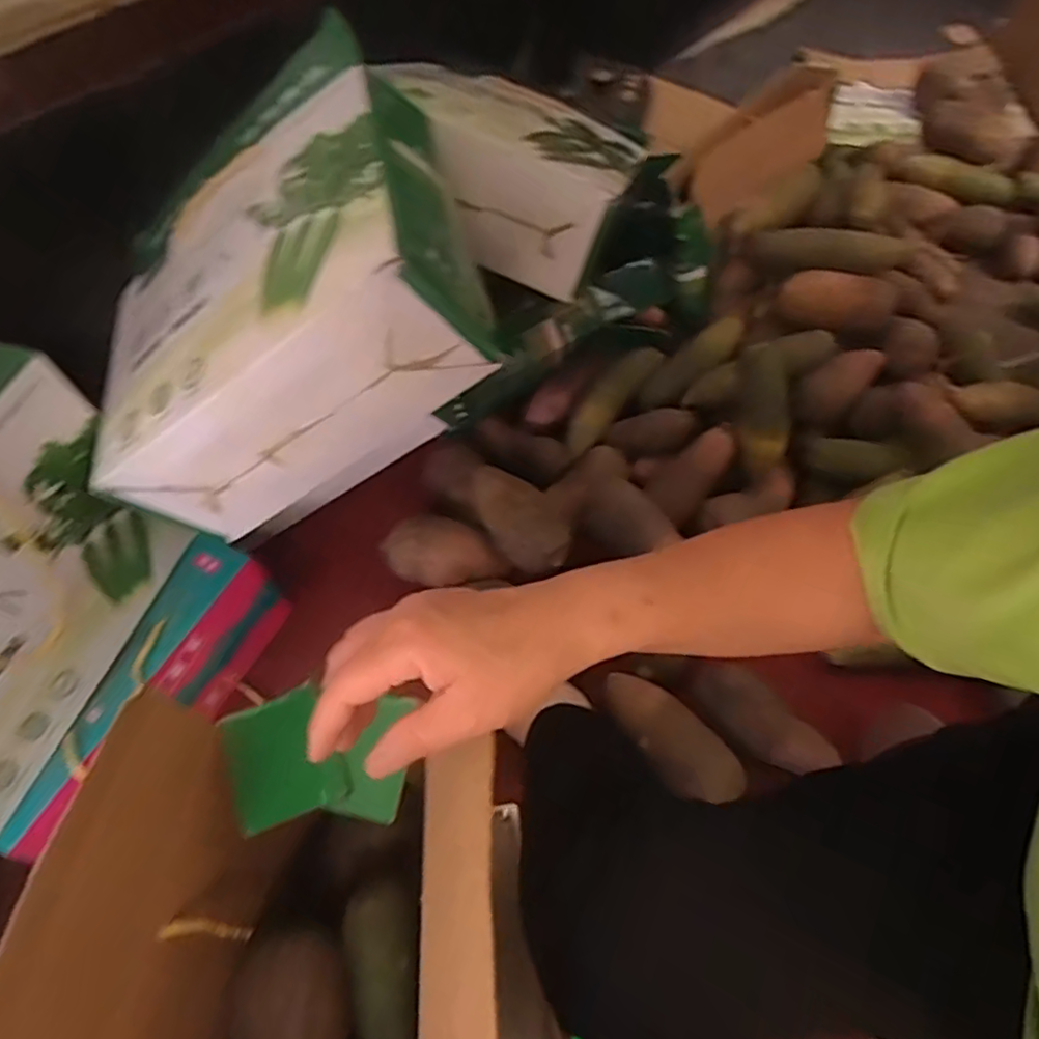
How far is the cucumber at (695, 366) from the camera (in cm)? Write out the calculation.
Opposite edges: (639, 407), (742, 321)
Actual size ≈ 18.8 cm
Size in pixels = √((742 − 639)² + (407 − 321)²) = 134 px
Focal length ≈ 670 px
Depth = focal length × actual size ÷ size in pixels = 670 × 18.8 ÷ 134 = 94.0 cm
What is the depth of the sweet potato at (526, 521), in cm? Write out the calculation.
Opposite edges: (479, 468), (559, 567)
Actual size ≈ 15.5 cm
Size in pixels = √((559 − 479)² + (567 − 468)²) = 127 px
Depth = focal length × actual size ÷ size in pixels = 670 × 15.5 ÷ 127 = 81.8 cm
